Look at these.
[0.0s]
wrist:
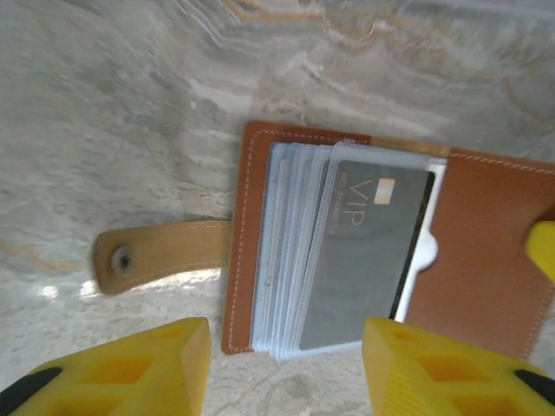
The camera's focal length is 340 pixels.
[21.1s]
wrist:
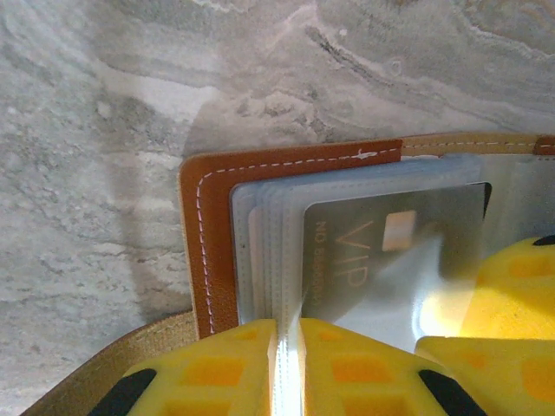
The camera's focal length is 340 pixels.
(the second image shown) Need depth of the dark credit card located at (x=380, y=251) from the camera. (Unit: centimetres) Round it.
Its depth is about 9 centimeters.
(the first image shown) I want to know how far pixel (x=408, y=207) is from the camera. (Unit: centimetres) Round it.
Looks like 15 centimeters.
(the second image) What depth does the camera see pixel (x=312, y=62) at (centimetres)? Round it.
It's roughly 8 centimeters from the lens.
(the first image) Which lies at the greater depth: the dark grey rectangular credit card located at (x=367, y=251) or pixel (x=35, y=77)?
That would be the dark grey rectangular credit card located at (x=367, y=251).
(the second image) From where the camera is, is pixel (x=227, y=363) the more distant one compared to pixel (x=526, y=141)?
no
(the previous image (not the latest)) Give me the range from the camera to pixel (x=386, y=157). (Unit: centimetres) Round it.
Approximately 14 centimeters.
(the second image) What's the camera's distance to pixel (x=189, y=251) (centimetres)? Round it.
Roughly 8 centimeters from the viewpoint.
